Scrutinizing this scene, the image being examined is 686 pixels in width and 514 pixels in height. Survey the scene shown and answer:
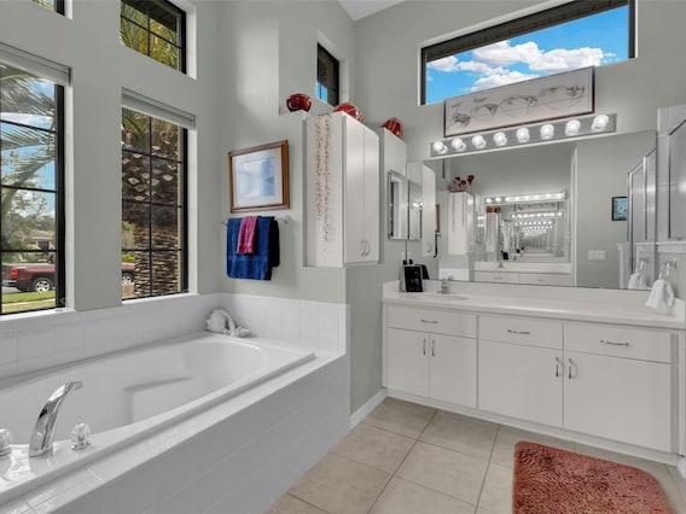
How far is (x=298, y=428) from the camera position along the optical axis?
1831 mm

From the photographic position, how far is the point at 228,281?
9.15ft

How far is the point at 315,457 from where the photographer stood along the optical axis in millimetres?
1978

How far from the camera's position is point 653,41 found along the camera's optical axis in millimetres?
2363

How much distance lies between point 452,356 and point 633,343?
3.26ft

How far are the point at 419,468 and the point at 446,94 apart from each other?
112 inches

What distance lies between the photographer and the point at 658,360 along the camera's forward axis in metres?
1.95

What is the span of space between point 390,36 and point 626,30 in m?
1.74

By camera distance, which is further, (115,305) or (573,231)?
(573,231)

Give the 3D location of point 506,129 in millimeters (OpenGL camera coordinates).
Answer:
(1274, 997, -2766)

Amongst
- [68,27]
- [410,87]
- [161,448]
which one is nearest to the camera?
[161,448]

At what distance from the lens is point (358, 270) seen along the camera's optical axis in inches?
95.6

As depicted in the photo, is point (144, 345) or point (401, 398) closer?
point (144, 345)

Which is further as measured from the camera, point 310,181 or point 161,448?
point 310,181

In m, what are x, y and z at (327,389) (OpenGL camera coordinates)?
(-0.10, -0.81, -2.10)

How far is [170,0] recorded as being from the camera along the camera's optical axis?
251 centimetres

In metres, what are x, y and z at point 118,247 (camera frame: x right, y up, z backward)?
(-1.42, 0.06, -2.11)

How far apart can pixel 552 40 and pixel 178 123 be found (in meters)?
2.87

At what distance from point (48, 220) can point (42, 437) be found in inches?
54.7

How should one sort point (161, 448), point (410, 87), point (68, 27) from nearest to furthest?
point (161, 448) → point (68, 27) → point (410, 87)

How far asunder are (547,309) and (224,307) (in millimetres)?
2336

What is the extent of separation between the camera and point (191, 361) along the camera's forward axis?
2.32 metres

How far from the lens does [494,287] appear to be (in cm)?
283
